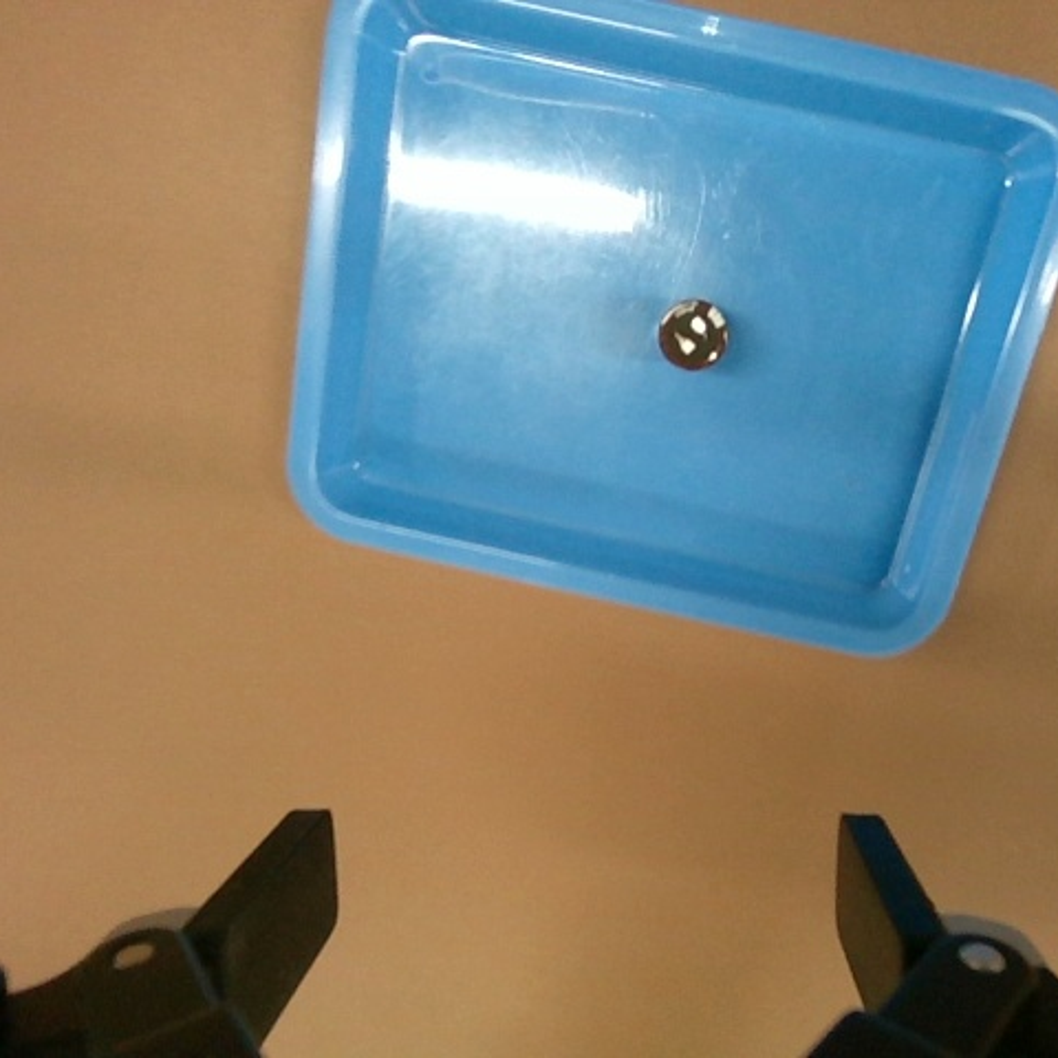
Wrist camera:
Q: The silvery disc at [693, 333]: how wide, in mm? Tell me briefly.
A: To fit around the silvery disc at [693, 333], the fingers should spread 31 millimetres.
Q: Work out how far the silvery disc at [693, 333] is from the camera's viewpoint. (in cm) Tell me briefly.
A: Relative to the camera, the silvery disc at [693, 333] sits at a depth of 37.2 centimetres.
